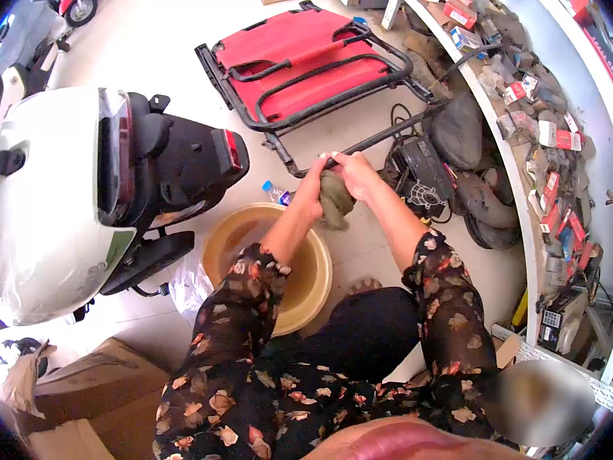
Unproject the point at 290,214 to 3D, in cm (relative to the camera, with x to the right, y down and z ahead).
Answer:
(-2.8, -2.8, 42.4)

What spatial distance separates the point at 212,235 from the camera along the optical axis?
2.097ft

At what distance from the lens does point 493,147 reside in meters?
0.633

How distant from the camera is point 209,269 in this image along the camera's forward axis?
64.8cm

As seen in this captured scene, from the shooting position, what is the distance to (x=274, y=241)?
40.5 cm

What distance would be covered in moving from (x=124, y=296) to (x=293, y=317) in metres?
0.828

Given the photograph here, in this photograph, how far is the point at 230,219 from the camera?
676 mm

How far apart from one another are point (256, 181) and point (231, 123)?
230 mm

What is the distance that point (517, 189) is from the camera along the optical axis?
18.67 inches

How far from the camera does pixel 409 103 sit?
0.744m

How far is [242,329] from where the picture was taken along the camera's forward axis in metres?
0.321

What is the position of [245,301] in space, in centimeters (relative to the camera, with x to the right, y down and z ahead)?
(-9.8, 11.6, 36.0)

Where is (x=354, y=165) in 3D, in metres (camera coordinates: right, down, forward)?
(0.086, -0.113, 0.402)

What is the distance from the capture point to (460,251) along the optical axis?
844 millimetres
